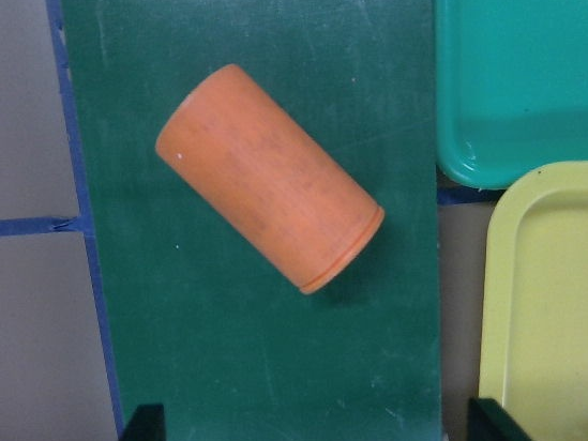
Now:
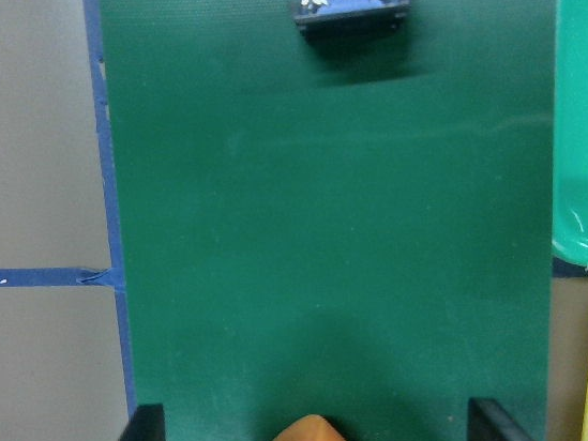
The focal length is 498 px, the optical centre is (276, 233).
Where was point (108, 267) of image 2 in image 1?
[77, 214]
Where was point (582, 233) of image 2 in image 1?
[473, 160]
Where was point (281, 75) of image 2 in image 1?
[213, 29]
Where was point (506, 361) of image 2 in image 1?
[405, 257]
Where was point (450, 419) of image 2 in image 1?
[364, 308]
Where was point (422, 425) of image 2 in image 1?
[343, 315]
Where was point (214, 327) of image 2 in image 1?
[170, 244]
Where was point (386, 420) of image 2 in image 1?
[314, 313]
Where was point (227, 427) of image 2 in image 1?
[185, 329]
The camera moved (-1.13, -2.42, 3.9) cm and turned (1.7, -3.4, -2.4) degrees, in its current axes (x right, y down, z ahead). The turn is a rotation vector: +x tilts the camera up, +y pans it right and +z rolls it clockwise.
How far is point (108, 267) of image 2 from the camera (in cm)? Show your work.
In image 1: (77, 214)
Lens distortion: small
Without the rotation = (77, 214) rotated by (-1.7, 3.4, 2.4) degrees = (111, 222)
Parallax in y = 222 - 267 = -45 px
Pixels from centre = 222 - 233 = -11 px
Depth = (focal length · move down - pixels from centre · move ahead) / parallax = (498 · (-2.42) - (-11) · 3.9) / (-45) = (-1205.16 - (-42.9)) / (-45) = -1162.26 / (-45) = 25.8 cm
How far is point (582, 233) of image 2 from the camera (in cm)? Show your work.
In image 1: (473, 160)
Lens distortion: small
Without the rotation = (473, 160) rotated by (-1.7, 3.4, 2.4) degrees = (510, 182)
Parallax in x = 510 - 582 = -72 px
Pixels from centre = 510 - 276 = 234 px
Depth = (focal length · move right - pixels from centre · move ahead) / parallax = (498 · (-1.13) - 234 · 3.9) / (-72) = (-562.74 - 912.6) / (-72) = -1475.34 / (-72) = 20.5 cm
